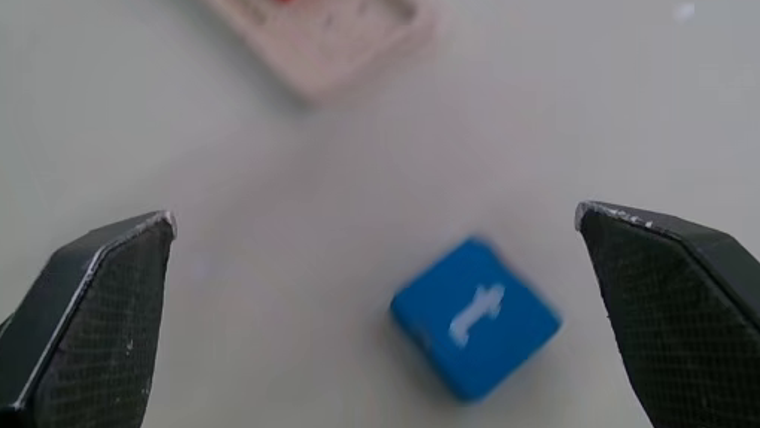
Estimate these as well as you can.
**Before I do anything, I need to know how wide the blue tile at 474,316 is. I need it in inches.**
around 1.1 inches

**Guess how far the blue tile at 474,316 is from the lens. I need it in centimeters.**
around 13.0 centimeters

